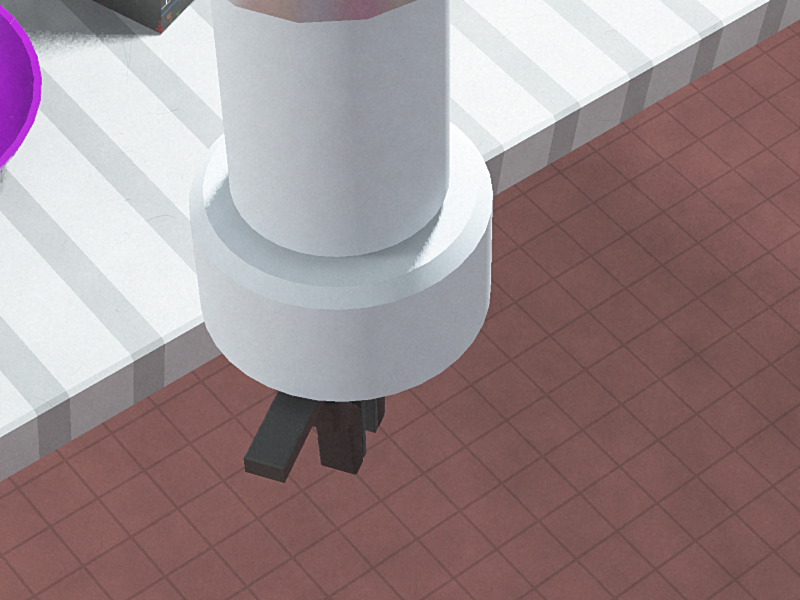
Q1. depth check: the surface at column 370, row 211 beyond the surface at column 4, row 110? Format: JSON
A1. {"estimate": false}

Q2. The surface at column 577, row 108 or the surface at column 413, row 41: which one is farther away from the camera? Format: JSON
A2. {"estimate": "surface at column 577, row 108"}

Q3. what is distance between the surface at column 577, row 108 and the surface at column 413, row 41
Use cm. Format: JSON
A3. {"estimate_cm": 45.3}

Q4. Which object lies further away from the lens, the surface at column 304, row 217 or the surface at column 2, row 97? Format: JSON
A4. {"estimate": "surface at column 2, row 97"}

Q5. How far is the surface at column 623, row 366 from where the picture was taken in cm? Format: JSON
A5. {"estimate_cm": 186.7}

